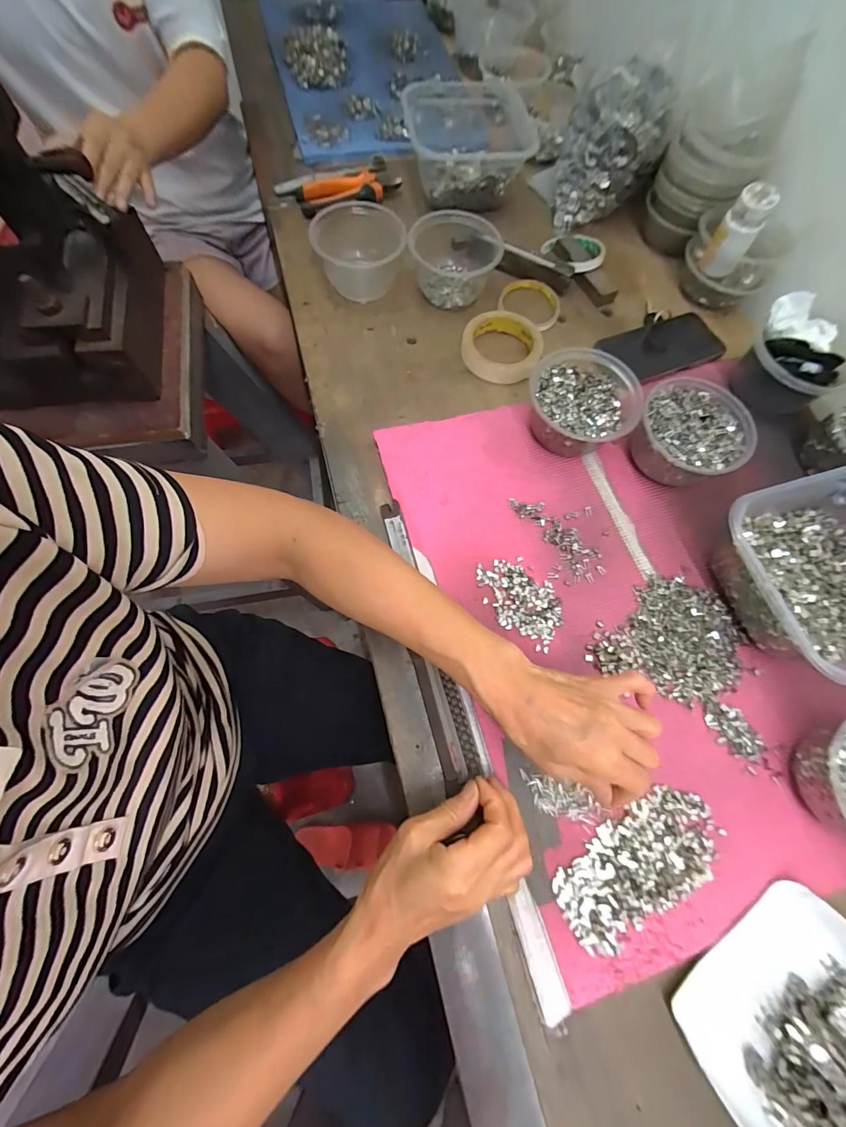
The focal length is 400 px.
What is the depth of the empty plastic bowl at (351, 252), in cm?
51.7
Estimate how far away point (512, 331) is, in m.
0.497
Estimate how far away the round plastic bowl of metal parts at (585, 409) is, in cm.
45.1
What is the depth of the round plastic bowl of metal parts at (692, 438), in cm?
43.7
